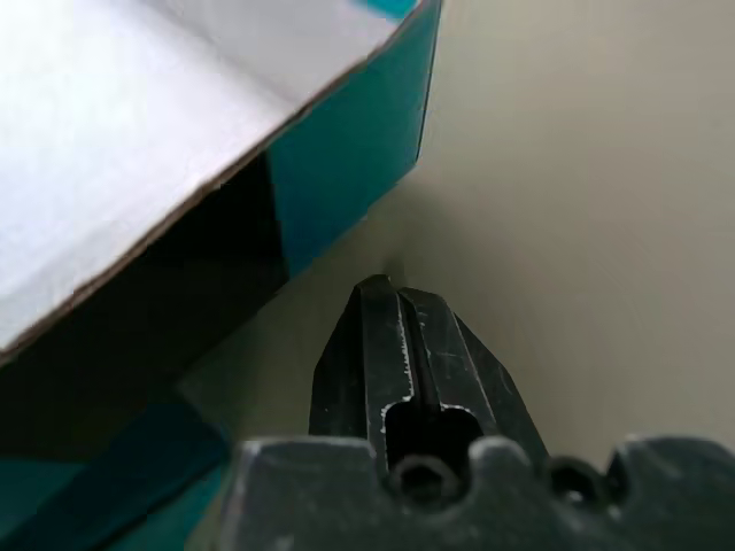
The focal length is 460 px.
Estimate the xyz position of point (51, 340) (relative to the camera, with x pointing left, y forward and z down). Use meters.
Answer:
(0.042, 0.061, 0.009)

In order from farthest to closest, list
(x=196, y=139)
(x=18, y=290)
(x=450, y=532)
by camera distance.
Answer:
(x=196, y=139)
(x=18, y=290)
(x=450, y=532)

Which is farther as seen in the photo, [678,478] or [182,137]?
[182,137]

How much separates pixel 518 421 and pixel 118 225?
0.217 feet

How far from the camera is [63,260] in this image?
7.0 centimetres

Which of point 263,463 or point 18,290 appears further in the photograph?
point 18,290

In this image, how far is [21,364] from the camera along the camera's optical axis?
2.57 inches

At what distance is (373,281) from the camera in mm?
83

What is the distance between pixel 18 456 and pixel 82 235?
36 mm

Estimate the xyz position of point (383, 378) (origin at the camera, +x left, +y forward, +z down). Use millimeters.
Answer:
(-3, 62, 14)

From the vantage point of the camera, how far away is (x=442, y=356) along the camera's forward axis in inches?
2.62

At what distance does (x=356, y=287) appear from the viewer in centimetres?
8.0

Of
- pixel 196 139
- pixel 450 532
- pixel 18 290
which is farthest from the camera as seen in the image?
pixel 196 139

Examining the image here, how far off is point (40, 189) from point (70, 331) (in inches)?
2.02

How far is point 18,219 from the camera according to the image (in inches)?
3.45

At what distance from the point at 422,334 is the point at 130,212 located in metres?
0.055

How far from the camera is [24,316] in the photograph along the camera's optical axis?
6.2 centimetres

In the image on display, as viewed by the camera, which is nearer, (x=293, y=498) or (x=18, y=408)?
(x=293, y=498)

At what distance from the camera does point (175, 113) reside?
11.1 centimetres

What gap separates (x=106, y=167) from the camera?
0.101 metres

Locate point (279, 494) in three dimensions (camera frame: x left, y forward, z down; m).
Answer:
(0.008, 0.044, 0.021)

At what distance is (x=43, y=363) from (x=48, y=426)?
0.011 metres

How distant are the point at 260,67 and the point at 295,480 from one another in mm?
104
